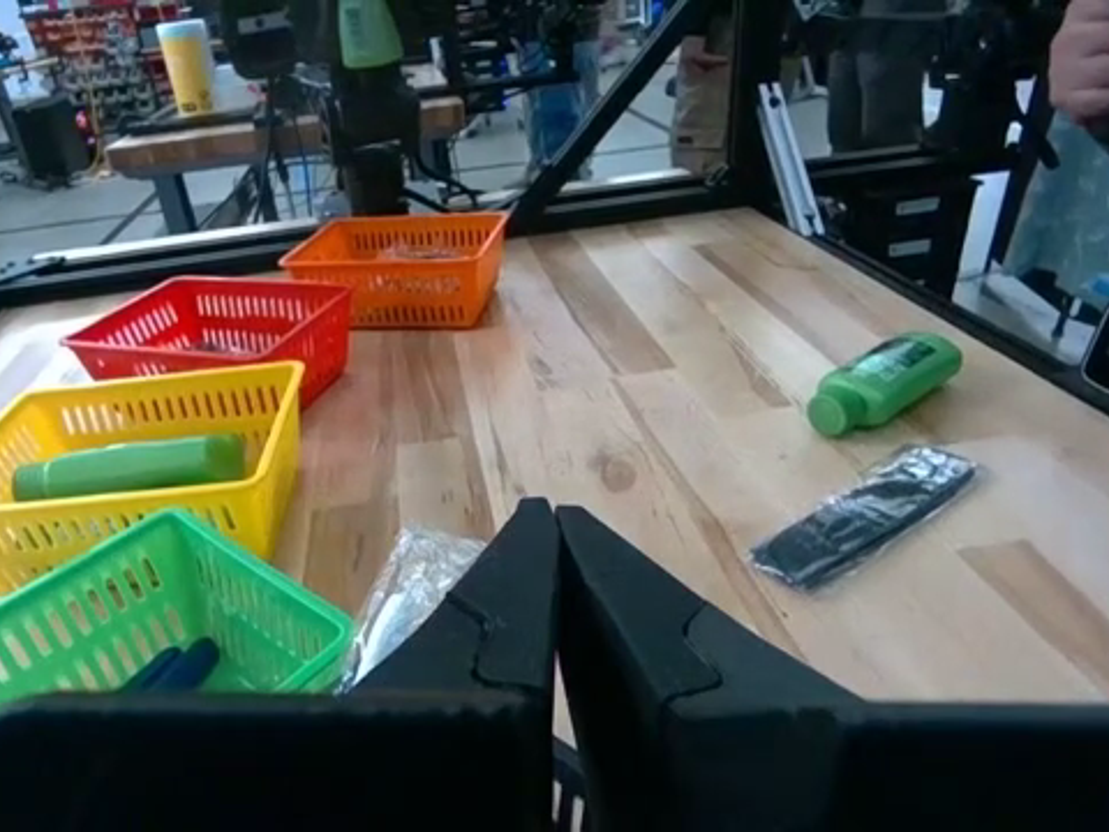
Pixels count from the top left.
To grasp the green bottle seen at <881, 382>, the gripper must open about 4.0 cm.
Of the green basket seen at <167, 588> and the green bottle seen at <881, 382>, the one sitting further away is the green bottle.
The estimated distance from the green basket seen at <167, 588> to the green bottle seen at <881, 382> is 39.7 cm.
